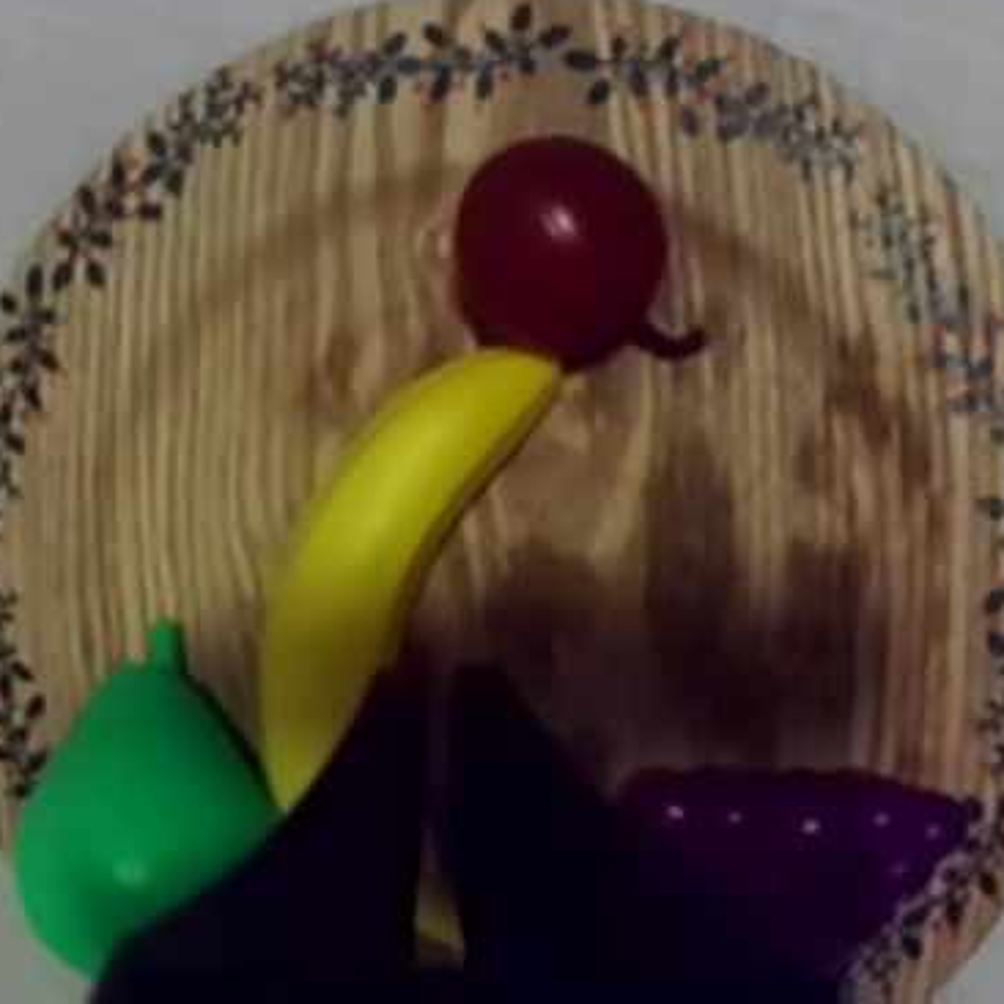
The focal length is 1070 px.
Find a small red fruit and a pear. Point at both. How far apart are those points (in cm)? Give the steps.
Small red fruit: pixel (555, 245), depth ≈ 23.2 cm
Pear: pixel (133, 835), depth ≈ 24.1 cm
Gap in the image plane ≈ 17.0 cm
Depth gap = 24.1 - 23.2 = 0.9 cm
Straight-line distance = √(gap in the image plane² + depth gap²) = √(17.0² + 0.9²) = 17.0 cm
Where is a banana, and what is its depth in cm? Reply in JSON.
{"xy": [371, 536], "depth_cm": 25.1}
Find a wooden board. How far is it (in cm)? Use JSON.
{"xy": [791, 495], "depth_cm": 26.1}
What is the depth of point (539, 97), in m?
0.27
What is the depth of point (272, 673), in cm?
25.8
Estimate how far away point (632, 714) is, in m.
0.27
